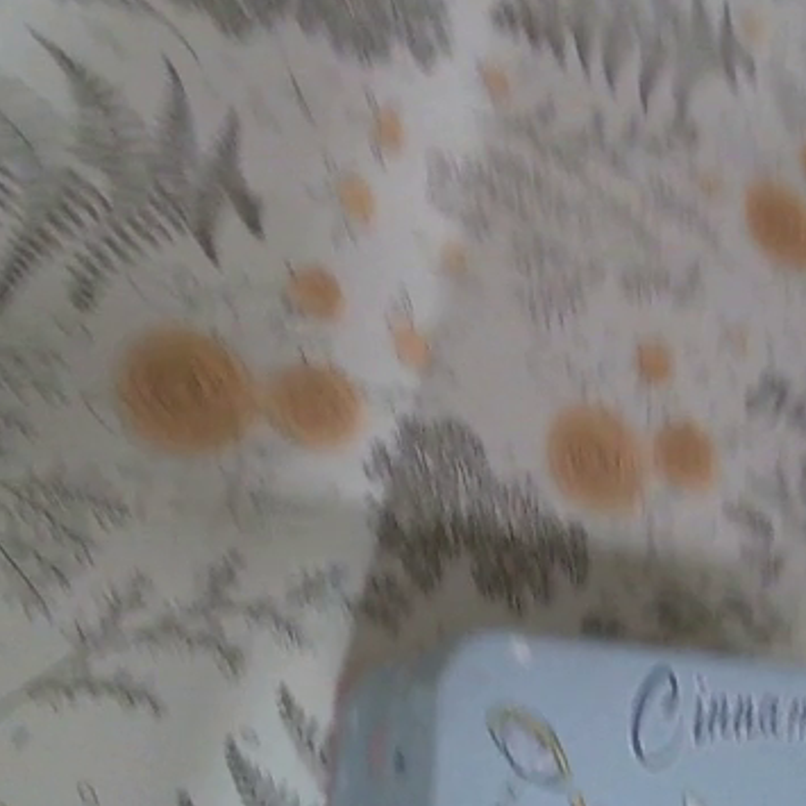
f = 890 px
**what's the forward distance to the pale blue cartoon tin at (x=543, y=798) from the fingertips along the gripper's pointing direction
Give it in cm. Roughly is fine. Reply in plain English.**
About 6 centimetres, forward only.

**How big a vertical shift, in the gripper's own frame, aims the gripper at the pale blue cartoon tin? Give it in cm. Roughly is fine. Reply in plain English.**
8 centimetres down in the wrist view.

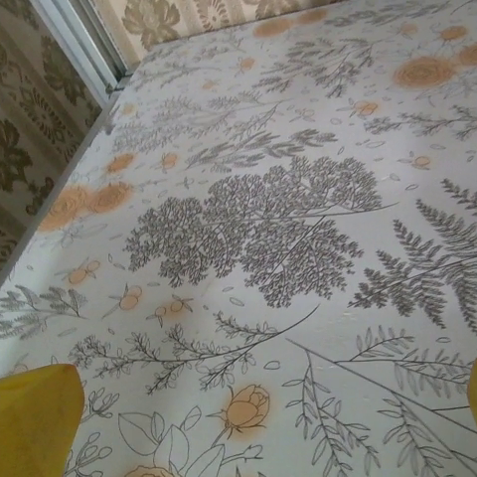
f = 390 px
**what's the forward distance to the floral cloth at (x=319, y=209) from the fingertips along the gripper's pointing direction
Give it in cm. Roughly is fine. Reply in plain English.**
About 13 centimetres, forward only.

